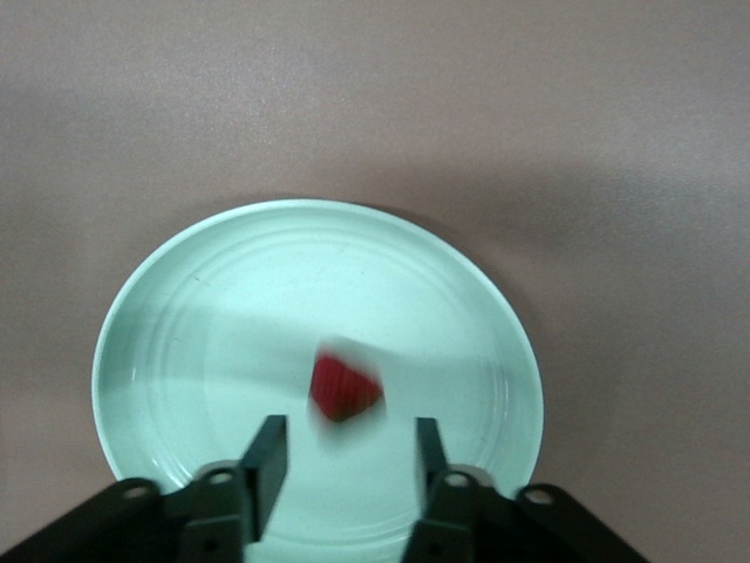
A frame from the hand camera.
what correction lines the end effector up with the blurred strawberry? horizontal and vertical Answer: 0.5 centimetres to the left; 1.4 centimetres up
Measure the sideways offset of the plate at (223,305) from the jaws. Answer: 6.1 centimetres to the left
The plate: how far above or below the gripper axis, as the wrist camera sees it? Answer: 5.0 centimetres up
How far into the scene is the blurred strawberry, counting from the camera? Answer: approximately 20.1 centimetres
